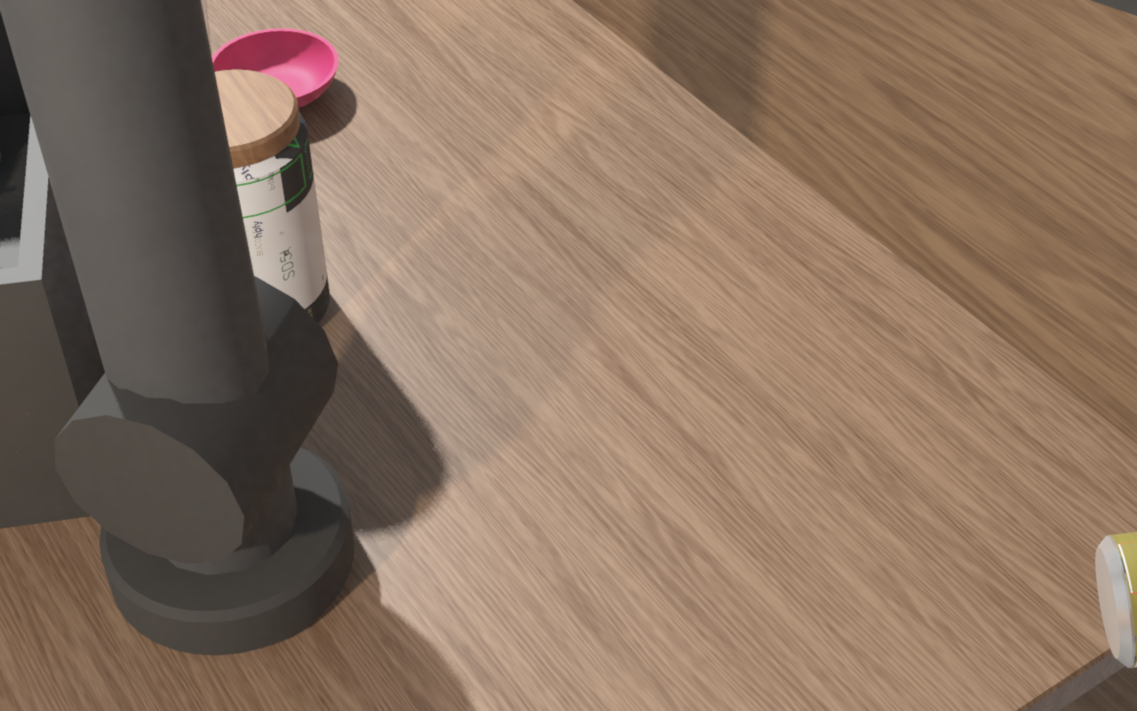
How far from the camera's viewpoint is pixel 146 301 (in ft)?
2.337

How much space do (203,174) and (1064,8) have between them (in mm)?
456

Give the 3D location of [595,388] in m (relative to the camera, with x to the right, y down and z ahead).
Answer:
(0.016, 0.020, 0.983)

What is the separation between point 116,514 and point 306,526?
0.341 ft

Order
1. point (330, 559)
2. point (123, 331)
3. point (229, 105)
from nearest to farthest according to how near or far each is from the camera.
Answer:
point (123, 331) < point (330, 559) < point (229, 105)

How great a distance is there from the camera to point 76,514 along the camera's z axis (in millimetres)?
908

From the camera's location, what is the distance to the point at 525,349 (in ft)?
3.305

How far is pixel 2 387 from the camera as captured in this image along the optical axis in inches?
32.95

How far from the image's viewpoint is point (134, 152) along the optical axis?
660mm

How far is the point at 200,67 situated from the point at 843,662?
431 mm

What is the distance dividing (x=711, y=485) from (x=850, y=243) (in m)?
0.233

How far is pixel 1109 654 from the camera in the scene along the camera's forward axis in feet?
2.775

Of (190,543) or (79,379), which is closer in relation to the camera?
(190,543)

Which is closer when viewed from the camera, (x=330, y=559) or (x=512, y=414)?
(x=330, y=559)

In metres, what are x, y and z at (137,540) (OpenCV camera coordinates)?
(-0.209, 0.090, 0.807)

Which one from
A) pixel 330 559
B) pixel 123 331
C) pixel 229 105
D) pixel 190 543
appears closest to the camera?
pixel 123 331

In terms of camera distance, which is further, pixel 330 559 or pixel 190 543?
pixel 330 559

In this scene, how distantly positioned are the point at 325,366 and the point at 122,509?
119 millimetres

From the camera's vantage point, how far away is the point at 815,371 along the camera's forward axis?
993 millimetres

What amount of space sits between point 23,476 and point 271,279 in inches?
7.07

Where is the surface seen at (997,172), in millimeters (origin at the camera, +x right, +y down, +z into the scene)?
(246, -105, 957)

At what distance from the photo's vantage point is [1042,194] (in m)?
0.932

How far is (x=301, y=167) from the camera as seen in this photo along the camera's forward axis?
3.082 ft
